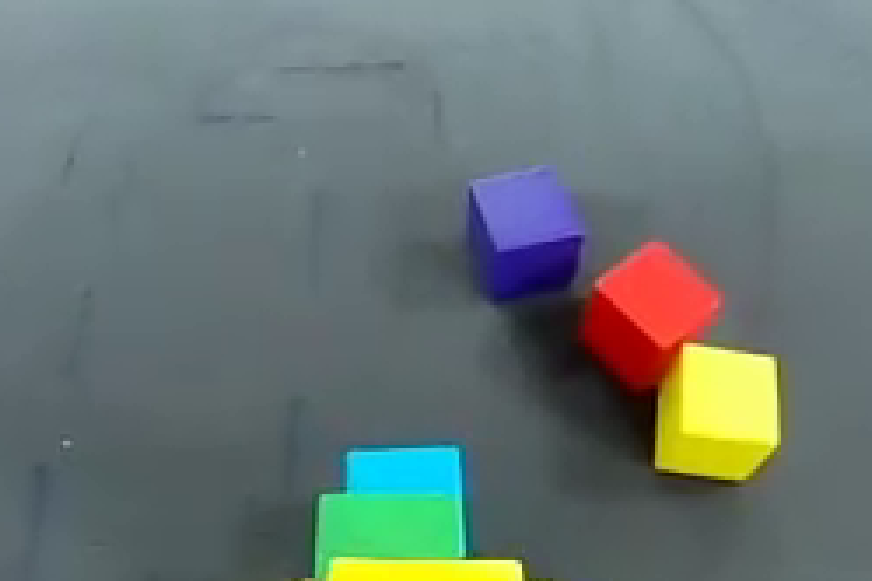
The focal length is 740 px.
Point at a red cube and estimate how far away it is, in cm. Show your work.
Pixel: (649, 306)
Opposite edges: (604, 359), (688, 266)
Apparent size = √((688 - 604)² + (359 - 266)²) = 125 px
True size ≈ 4.0 cm
Depth = focal length · true size / apparent size = 740 · 4.0 / 125 = 23.7 cm
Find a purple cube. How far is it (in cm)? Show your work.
Pixel: (523, 229)
Opposite edges: (514, 172), (536, 292)
Apparent size = √((536 - 514)² + (292 - 172)²) = 122 px
True size ≈ 4.1 cm
Depth = focal length · true size / apparent size = 740 · 4.1 / 122 = 24.9 cm
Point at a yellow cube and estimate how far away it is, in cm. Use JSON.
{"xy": [712, 421], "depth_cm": 19.5}
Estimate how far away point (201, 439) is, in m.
0.225
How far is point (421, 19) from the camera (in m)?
0.346
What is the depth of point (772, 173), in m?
0.289
